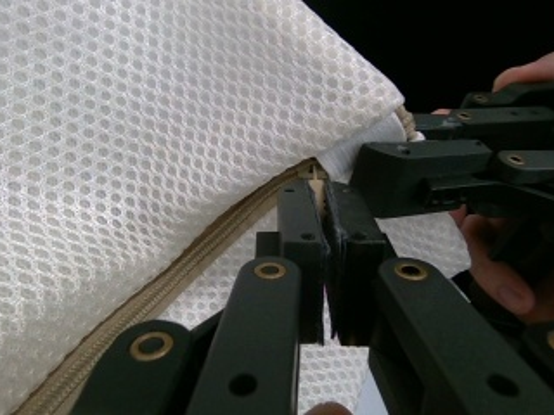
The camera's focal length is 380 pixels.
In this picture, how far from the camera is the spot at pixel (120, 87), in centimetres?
The depth is 10.3 centimetres.
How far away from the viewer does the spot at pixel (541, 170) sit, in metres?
0.118 metres from the camera.
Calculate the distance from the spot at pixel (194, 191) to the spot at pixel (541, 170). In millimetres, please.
approx 108 millimetres
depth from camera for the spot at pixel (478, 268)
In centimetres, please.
Estimated at 16.2 centimetres.
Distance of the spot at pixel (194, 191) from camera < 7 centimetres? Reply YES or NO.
NO
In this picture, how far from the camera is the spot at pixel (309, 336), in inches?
The depth is 3.2 inches.
